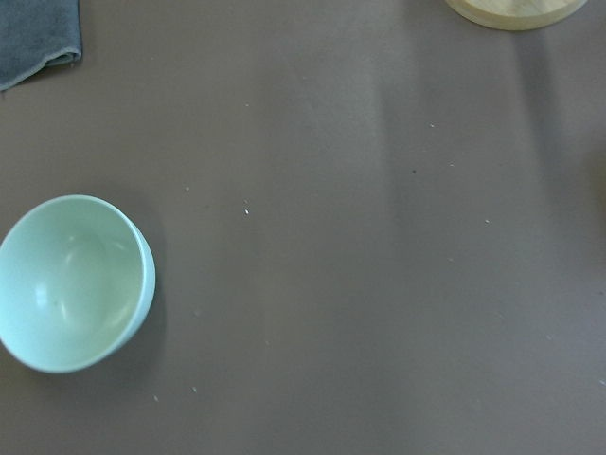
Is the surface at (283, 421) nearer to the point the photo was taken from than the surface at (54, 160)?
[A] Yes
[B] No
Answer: A
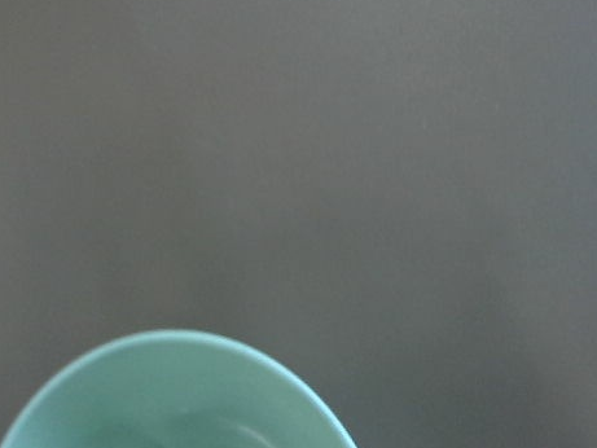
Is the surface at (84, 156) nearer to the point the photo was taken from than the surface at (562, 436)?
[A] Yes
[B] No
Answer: B
